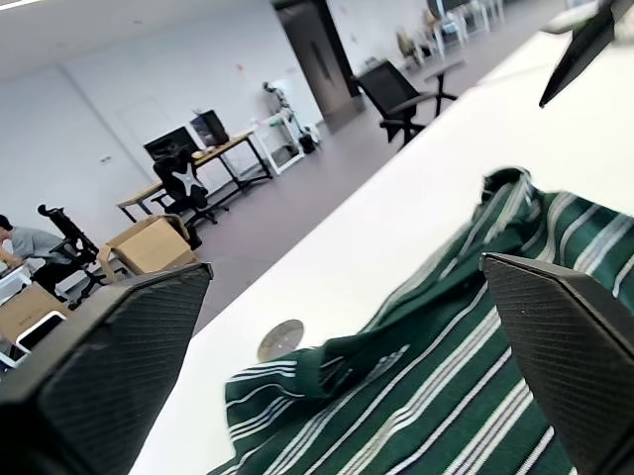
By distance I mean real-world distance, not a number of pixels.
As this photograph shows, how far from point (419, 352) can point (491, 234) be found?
144 mm

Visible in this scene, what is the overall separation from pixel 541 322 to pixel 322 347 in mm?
199

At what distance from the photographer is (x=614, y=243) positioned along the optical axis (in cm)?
22.0

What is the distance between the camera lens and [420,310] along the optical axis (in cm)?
26.0

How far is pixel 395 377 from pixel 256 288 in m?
0.275

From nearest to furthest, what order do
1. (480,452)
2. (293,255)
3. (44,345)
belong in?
(44,345), (480,452), (293,255)

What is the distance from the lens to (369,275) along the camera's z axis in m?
0.356

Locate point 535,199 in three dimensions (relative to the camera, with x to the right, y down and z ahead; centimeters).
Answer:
(20.6, -5.4, 29.9)

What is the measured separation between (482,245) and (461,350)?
0.116 metres

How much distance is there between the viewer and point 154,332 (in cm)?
6.8

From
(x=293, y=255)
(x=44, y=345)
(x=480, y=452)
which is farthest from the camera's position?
(x=293, y=255)

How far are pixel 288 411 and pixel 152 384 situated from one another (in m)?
0.197

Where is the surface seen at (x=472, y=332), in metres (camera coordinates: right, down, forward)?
(0.110, 0.060, 0.229)

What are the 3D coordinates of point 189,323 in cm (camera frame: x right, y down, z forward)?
(-3.8, 1.9, 8.2)

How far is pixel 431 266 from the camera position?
0.987 ft

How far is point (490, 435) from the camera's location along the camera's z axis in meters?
0.169

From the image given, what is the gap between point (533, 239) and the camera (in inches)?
10.71

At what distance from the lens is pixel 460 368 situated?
0.688 ft

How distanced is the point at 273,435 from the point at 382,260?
8.73 inches

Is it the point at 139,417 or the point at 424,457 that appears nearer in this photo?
the point at 139,417

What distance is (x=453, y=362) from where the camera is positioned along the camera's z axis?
216 mm

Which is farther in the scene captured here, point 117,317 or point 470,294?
point 470,294
